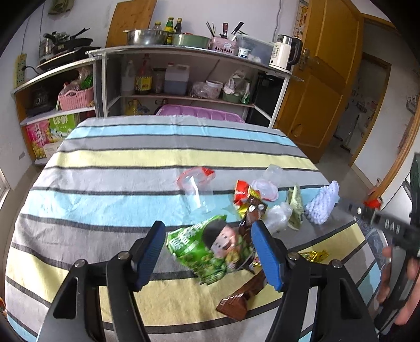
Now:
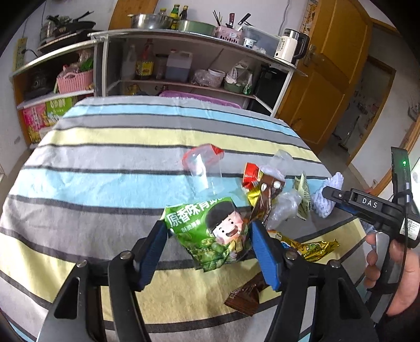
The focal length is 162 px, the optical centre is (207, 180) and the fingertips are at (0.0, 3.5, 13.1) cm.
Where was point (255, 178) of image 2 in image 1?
[245, 195]
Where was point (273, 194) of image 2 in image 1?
[262, 210]
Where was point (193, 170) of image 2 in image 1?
[187, 190]
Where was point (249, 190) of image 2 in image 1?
[240, 207]
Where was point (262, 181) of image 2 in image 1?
[252, 197]
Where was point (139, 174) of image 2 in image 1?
[139, 195]
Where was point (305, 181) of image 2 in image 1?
[298, 192]
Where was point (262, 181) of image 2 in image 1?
[251, 197]
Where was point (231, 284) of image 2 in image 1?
[221, 293]
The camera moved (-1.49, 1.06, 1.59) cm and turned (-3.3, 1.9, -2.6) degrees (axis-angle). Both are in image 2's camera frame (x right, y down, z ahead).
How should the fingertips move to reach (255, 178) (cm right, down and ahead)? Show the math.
Match in image 1: (245, 195)
Lens distortion: small
Without the rotation = (245, 195) rotated by (3.3, -1.9, 2.6) degrees = (239, 187)
Shift in x = 239 − 255 = -16 px
Pixels from centre = 239 − 207 = 32 px
Depth = (focal length × move right − pixels from centre × move ahead) / shift = (162 × (-1.49) − 32 × 1.59) / (-16) = (-241.38 − 50.88) / (-16) = -292.26 / (-16) = 18.3 cm
Right of the camera = (x − centre x) × depth / focal length = (255 − 207) × 18.3 / 162 = 5.4 cm
Down from the camera = (y − centre y) × depth / focal length = (178 − 180) × 18.3 / 162 = -0.2 cm
From the fingertips = (right, down, depth) − fingertips = (5.4, -0.2, 18.3) − (0.0, 3.5, 13.1) = (5.4, -3.7, 5.2) cm
Would the fingertips close on that exact spot? no
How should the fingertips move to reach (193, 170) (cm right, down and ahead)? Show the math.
Match in image 1: (187, 190)
Lens distortion: small
Without the rotation = (187, 190) rotated by (3.3, -1.9, 2.6) degrees = (181, 180)
Shift in x = 181 − 193 = -12 px
Pixels from centre = 181 − 207 = -26 px
Depth = (focal length × move right − pixels from centre × move ahead) / shift = (162 × (-1.49) − (-26) × 1.59) / (-12) = (-241.38 − (-41.34)) / (-12) = -200.04 / (-12) = 16.7 cm
Right of the camera = (x − centre x) × depth / focal length = (193 − 207) × 16.7 / 162 = -1.4 cm
Down from the camera = (y − centre y) × depth / focal length = (170 − 180) × 16.7 / 162 = -1.0 cm
From the fingertips = (right, down, depth) − fingertips = (-1.4, -1.0, 16.7) − (0.0, 3.5, 13.1) = (-1.4, -4.5, 3.6) cm
Would the fingertips close on that exact spot? no
